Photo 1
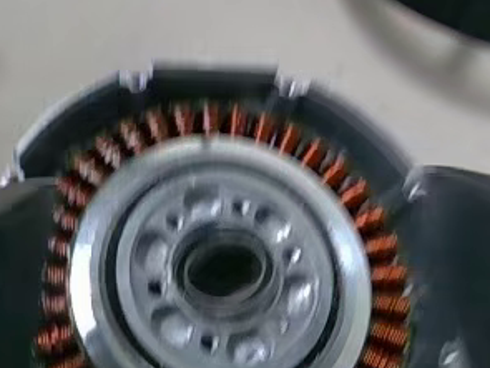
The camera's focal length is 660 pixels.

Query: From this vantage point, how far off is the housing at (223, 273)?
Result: 0.131m.
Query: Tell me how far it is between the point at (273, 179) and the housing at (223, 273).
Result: 0.022m.
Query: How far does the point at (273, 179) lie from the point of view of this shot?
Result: 0.138m.
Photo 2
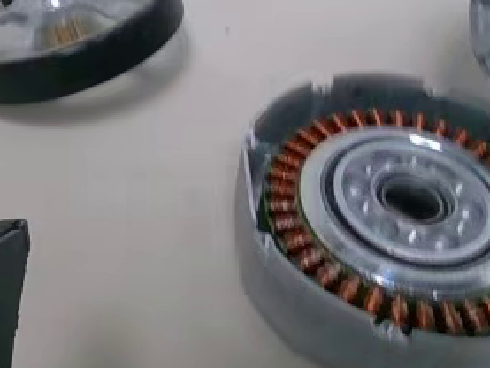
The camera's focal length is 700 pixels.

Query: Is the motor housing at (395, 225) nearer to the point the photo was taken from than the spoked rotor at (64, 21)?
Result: Yes.
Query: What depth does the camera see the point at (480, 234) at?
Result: 0.145m.
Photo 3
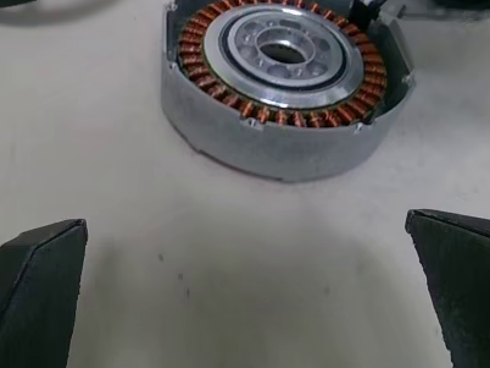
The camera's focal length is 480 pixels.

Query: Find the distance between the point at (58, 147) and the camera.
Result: 0.154m.
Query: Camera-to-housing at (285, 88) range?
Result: 0.150m.
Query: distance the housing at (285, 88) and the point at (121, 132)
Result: 0.057m.
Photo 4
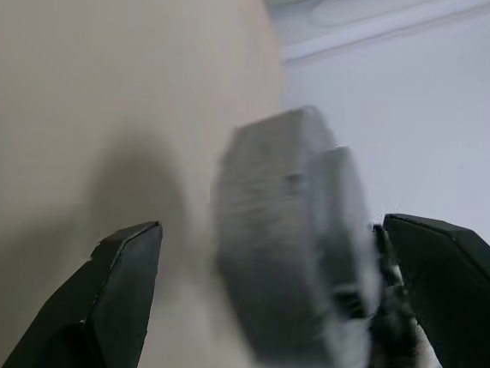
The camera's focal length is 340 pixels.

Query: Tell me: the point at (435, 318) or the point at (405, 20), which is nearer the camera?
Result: The point at (435, 318).
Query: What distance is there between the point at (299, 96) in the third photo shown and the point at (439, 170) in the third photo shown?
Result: 0.059m.
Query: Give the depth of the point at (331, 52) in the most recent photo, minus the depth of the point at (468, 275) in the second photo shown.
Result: 0.874m.
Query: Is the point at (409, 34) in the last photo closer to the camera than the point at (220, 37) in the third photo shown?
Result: No.
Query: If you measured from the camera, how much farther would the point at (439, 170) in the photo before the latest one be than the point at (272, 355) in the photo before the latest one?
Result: 0.048m.
